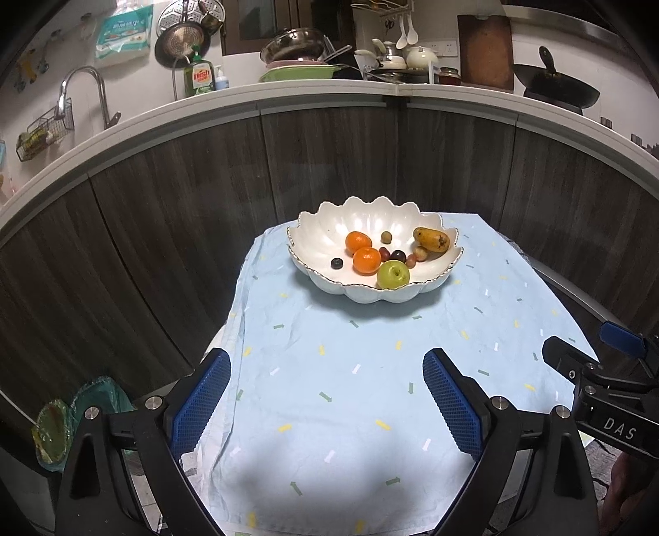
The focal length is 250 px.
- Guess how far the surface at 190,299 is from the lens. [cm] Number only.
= 58.2
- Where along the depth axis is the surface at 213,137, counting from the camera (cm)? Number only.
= 42.8
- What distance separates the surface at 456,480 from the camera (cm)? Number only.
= 15.9
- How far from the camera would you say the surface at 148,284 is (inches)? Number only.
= 19.5
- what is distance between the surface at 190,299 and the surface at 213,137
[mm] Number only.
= 396
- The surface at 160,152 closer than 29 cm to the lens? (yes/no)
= No
